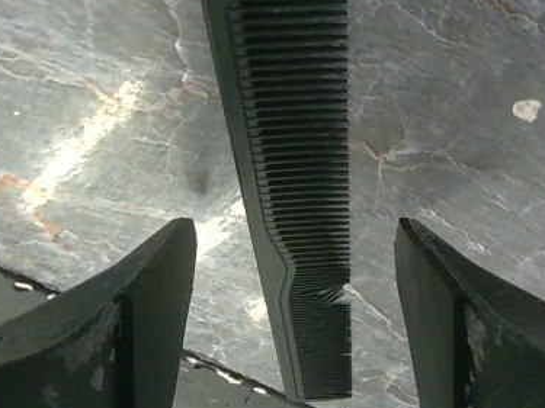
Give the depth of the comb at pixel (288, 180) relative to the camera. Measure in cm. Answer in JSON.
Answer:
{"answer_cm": 14.9}
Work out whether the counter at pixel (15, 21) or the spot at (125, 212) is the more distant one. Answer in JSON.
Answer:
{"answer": "spot at (125, 212)"}
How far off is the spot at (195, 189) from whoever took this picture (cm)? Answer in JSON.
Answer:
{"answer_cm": 15.5}
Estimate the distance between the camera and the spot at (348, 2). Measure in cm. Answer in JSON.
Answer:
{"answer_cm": 11.0}
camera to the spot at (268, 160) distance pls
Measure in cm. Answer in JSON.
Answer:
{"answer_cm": 14.3}
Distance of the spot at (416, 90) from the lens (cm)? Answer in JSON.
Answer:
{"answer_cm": 12.6}
